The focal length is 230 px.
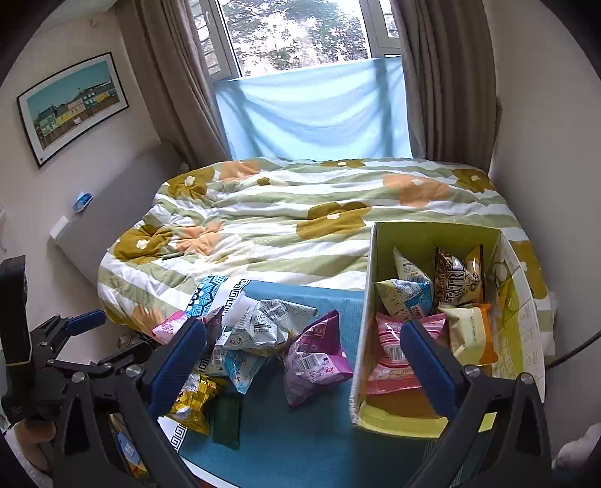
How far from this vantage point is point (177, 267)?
85.6 cm

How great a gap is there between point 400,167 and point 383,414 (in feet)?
3.550

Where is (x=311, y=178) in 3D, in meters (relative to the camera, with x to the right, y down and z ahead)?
(0.048, -0.373, 1.061)

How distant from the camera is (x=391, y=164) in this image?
106.1 cm

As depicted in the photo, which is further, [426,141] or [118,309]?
[426,141]

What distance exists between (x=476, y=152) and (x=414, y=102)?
0.480m

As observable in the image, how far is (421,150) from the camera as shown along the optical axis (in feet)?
3.613

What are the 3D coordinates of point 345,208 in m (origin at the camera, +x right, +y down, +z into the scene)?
(0.170, -0.187, 0.869)

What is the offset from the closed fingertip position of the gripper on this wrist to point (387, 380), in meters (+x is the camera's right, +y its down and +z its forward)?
(0.113, 0.129, 0.131)

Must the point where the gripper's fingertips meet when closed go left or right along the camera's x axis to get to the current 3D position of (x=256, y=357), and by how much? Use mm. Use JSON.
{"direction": "left", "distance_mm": 68}

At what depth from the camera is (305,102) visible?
3.891 feet

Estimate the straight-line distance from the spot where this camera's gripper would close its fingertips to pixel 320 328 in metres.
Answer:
0.184

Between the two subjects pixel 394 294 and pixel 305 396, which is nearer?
pixel 305 396

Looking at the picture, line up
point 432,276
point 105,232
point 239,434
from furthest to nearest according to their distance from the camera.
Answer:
point 105,232 > point 432,276 > point 239,434

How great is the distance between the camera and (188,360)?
0.292 ft

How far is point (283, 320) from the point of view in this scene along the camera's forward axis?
1.004 ft

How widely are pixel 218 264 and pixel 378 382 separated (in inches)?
28.35

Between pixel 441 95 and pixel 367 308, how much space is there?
1.245m

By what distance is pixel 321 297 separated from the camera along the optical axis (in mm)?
433

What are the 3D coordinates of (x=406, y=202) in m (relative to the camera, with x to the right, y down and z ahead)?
(0.414, -0.212, 0.824)

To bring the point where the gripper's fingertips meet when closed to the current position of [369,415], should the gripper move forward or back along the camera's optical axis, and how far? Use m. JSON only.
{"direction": "forward", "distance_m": 0.091}

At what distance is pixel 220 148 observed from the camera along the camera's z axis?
52.27 inches

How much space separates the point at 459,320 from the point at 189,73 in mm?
1613

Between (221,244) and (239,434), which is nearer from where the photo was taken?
(239,434)

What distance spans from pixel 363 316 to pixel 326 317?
7.7 cm

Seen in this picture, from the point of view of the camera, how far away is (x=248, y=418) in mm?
293

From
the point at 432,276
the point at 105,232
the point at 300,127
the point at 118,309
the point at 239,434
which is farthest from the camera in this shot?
the point at 300,127
